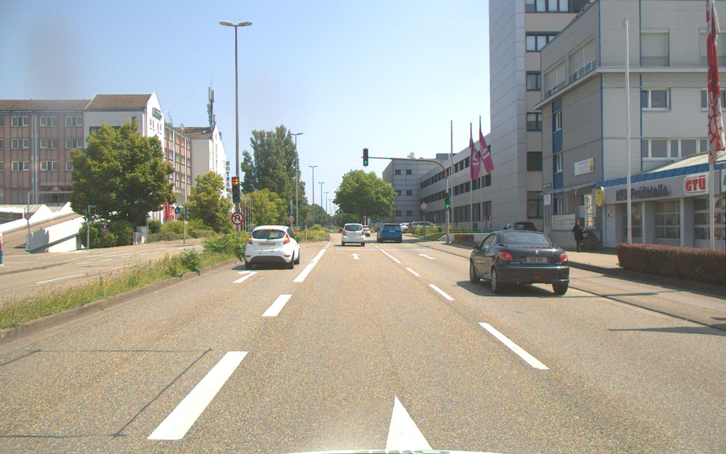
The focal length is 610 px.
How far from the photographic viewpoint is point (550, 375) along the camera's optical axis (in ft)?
20.5

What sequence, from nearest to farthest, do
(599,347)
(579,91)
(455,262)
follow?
(599,347) < (455,262) < (579,91)

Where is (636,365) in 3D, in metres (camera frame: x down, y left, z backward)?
(1.48, -2.94, -6.70)

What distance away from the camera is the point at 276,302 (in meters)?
11.9

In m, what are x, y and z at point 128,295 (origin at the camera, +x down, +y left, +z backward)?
(1.37, 4.80, -12.17)

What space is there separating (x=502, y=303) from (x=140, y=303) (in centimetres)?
702

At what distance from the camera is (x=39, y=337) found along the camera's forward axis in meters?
8.24

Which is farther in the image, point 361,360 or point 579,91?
point 579,91

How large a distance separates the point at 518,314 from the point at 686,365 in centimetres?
385

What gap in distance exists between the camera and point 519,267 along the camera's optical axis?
1262 centimetres

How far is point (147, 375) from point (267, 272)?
13000 millimetres

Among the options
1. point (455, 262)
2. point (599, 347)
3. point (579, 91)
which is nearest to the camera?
point (599, 347)

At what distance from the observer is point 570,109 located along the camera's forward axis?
4088 cm

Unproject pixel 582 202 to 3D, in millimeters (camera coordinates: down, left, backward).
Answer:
(-1317, -14169, -40471)

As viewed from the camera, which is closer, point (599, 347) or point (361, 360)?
point (361, 360)

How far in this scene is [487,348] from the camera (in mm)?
7650

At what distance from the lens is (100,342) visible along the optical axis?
8047 mm

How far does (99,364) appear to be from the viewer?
22.0 ft

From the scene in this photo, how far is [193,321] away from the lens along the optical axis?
31.3ft

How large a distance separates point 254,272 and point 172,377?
43.1ft

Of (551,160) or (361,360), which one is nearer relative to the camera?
(361,360)

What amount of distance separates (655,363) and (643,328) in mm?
2477

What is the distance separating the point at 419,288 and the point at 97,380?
9.21 meters
